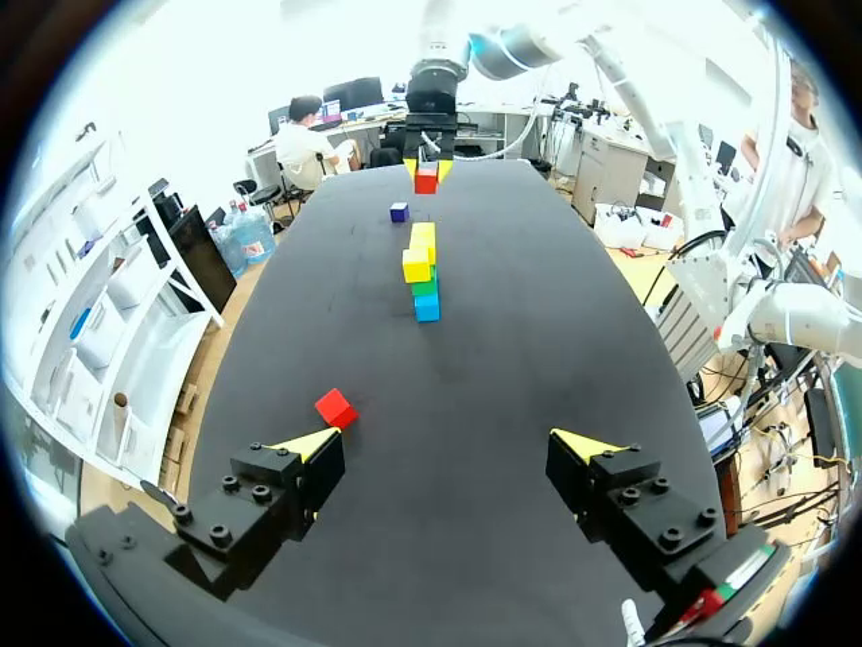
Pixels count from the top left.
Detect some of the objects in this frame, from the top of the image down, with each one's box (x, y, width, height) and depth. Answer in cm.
chair: [233, 179, 51, 42], 165.2 cm
purple cube: [389, 202, 20, 20], 53.8 cm
white storage box: [594, 204, 51, 45], 171.7 cm
plastic water bottle: [234, 205, 41, 59], 165.2 cm
white storage box: [636, 206, 48, 45], 176.4 cm
plastic water bottle: [210, 222, 38, 56], 161.5 cm
yellow cube: [403, 248, 28, 35], 32.6 cm
green cube: [411, 266, 27, 31], 35.2 cm
blue cube: [413, 292, 27, 30], 36.3 cm

